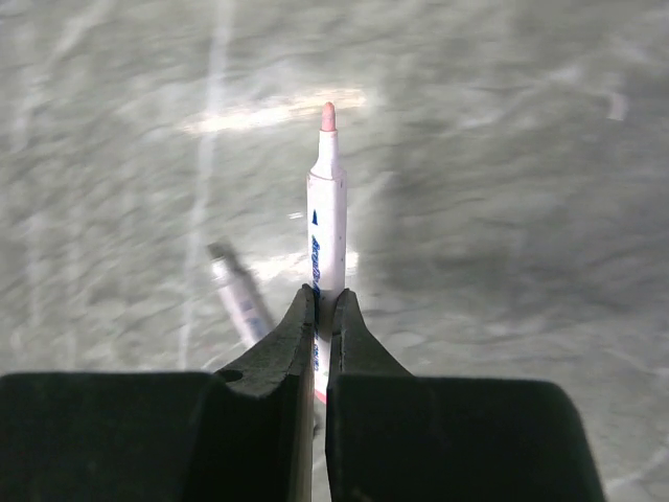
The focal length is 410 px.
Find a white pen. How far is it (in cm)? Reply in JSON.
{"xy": [326, 180], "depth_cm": 12.1}
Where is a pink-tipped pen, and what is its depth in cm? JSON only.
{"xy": [328, 122], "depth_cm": 11.7}
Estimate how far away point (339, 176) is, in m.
0.122
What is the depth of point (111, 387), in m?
0.034
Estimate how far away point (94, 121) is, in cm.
20.0
